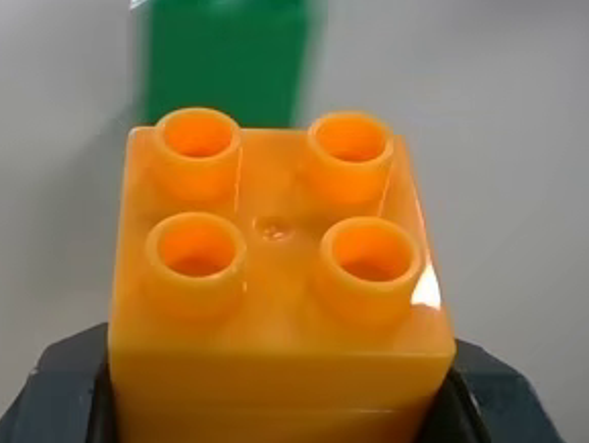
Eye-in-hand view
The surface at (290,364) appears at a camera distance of 8 cm.
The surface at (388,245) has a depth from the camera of 8 cm.
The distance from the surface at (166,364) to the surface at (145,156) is 3 cm.
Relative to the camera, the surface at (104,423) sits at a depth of 7 cm.
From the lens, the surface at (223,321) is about 8 cm away.
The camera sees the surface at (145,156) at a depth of 9 cm.
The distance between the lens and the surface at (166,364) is 7 cm.
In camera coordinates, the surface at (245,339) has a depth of 7 cm.
